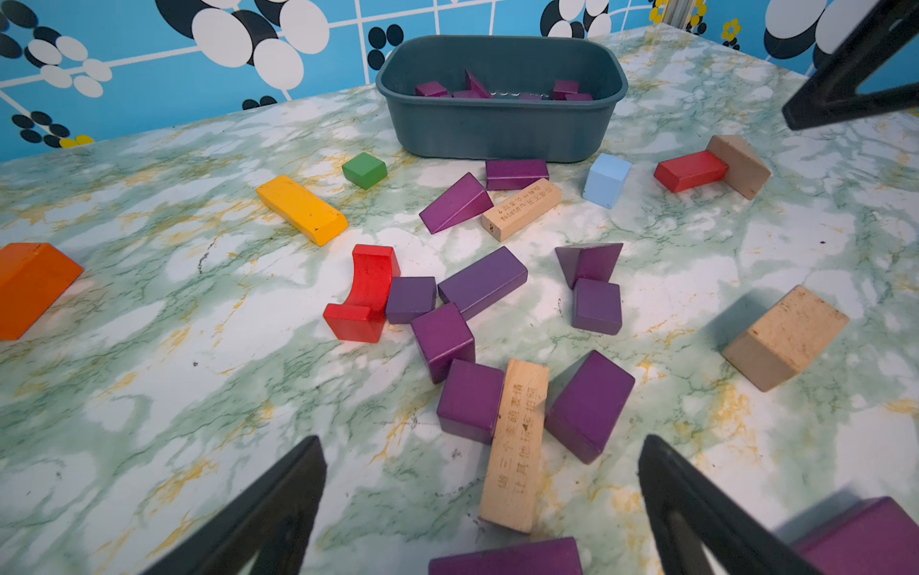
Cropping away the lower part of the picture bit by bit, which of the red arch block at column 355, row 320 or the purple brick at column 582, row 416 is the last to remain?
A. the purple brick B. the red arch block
B.
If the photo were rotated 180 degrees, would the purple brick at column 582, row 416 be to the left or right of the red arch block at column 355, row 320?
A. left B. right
A.
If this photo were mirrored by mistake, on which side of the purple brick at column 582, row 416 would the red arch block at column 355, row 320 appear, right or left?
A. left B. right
B.
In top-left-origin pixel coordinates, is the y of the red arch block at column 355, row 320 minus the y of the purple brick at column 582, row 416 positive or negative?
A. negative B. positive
A.
